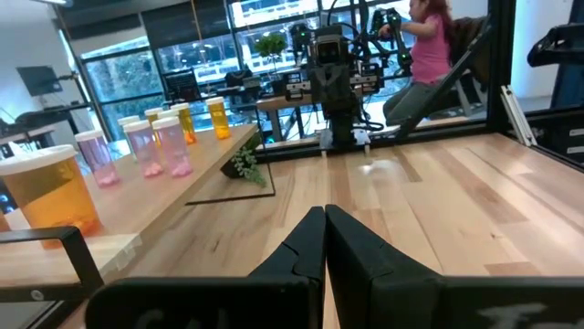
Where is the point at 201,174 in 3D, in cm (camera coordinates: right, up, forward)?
(-10.0, -0.7, 31.6)

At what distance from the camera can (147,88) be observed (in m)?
4.44

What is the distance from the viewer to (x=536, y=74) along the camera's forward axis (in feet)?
11.51

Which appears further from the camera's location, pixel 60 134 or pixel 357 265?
pixel 60 134

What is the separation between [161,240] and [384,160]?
18.63 inches

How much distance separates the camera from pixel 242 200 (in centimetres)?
58.8

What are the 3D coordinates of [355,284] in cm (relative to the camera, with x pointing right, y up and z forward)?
(1.4, -2.7, 6.7)

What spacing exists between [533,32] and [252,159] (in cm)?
421.8

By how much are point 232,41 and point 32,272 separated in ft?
14.78

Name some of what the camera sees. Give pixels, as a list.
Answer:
- person (429, 55)

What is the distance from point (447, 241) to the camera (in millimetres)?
368

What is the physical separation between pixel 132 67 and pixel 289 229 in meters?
4.85

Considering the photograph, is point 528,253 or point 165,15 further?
point 165,15

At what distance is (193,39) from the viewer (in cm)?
422.5

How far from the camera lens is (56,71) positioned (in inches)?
150.53

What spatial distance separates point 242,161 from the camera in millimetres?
677

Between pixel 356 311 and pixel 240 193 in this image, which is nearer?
pixel 356 311

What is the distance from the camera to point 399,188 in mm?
519
